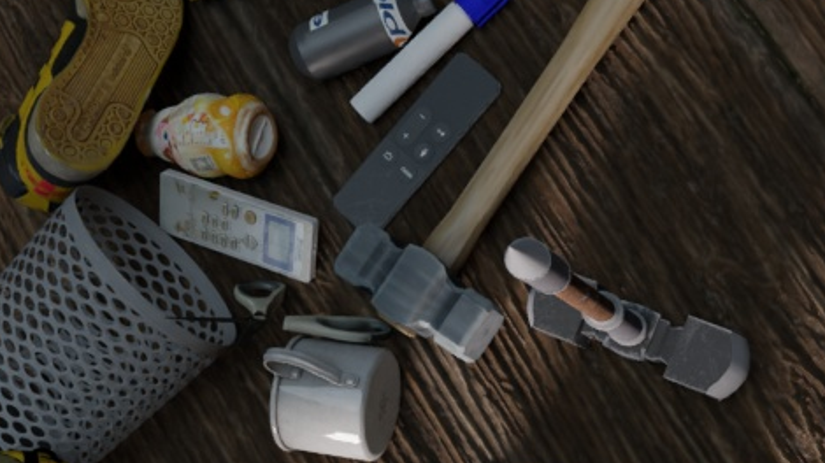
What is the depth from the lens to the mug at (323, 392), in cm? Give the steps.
Edges: (269, 399), (400, 399)
Physical size across the line of sight ≈ 9.2 cm
Size in the image = 400 - 269 = 131 px
Focal length ≈ 1610 px
Distance from the camera = focal length × physical size / size in the image = 1610 × 9.2 / 131 = 113.1 cm
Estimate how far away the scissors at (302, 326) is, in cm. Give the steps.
Edges: (171, 317), (392, 333)
Physical size across the line of sight ≈ 15.5 cm
Size in the image = √((392 - 171)² + (333 - 317)²) = 222 px
Distance from the camera = focal length × physical size / size in the image = 1610 × 15.5 / 222 = 112.4 cm
